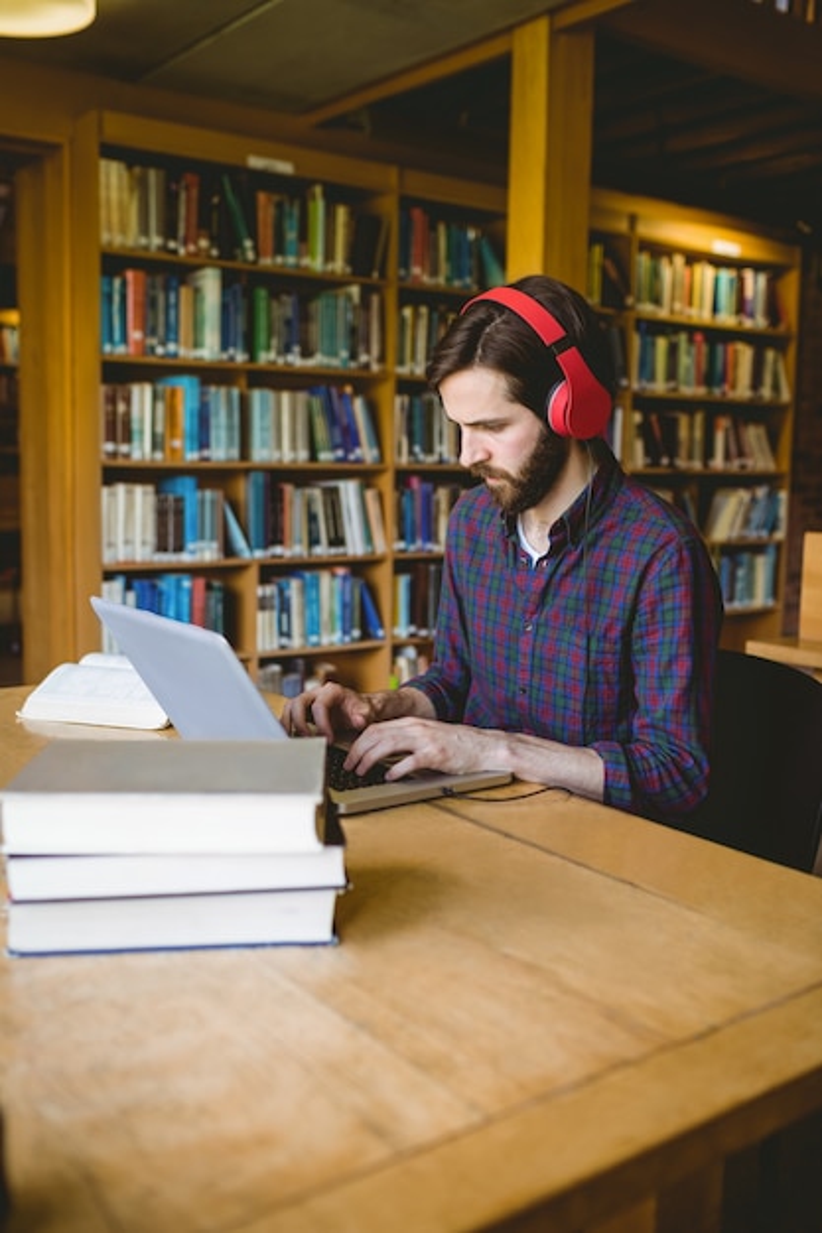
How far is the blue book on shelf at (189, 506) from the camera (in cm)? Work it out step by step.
Edge pixels: (166, 479), (194, 551)
Actual size ≈ 28.4 cm
Size in the image = √((194 − 166)² + (551 − 479)²) = 77 px
Focal length ≈ 1190 px
Distance = focal length × actual size ÷ size in the image = 1190 × 28.4 ÷ 77 = 438.9 cm
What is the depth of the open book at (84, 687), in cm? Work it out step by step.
Edge pixels: (19, 711), (169, 723)
Actual size ≈ 23.8 cm
Size in the image = √((169 − 19)² + (723 − 711)²) = 150 px
Distance = focal length × actual size ÷ size in the image = 1190 × 23.8 ÷ 150 = 188.8 cm
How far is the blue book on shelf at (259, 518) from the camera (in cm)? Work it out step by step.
Edge pixels: (258, 471), (257, 554)
Actual size ≈ 31.3 cm
Size in the image = √((258 − 257)² + (554 − 471)²) = 83 px
Distance = focal length × actual size ÷ size in the image = 1190 × 31.3 ÷ 83 = 448.8 cm
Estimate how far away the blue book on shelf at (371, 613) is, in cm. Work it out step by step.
Edge pixels: (362, 580), (376, 639)
Actual size ≈ 24.8 cm
Size in the image = √((376 − 362)² + (639 − 580)²) = 61 px
Distance = focal length × actual size ÷ size in the image = 1190 × 24.8 ÷ 61 = 483.8 cm
